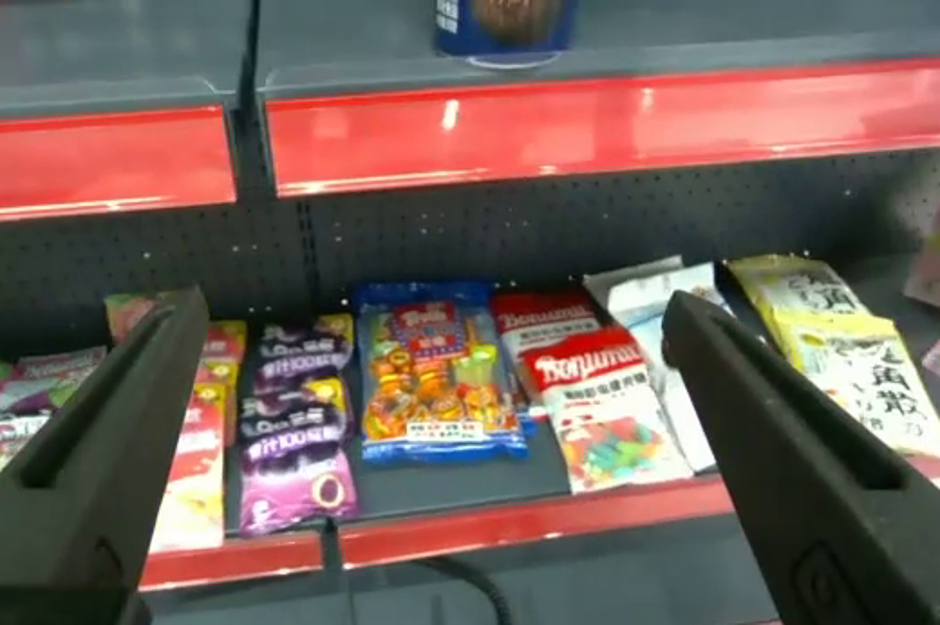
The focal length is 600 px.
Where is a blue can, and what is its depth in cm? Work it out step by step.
Position in the image: (501, 33)
Opposite edges: (436, 34), (570, 34)
Apparent span = 570 - 436 = 134 px
Real span ≈ 5.8 cm
Depth = focal length * real span / apparent span = 600 * 5.8 / 134 = 26.0 cm
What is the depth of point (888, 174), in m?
0.70
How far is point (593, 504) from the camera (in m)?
0.56
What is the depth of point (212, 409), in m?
0.58
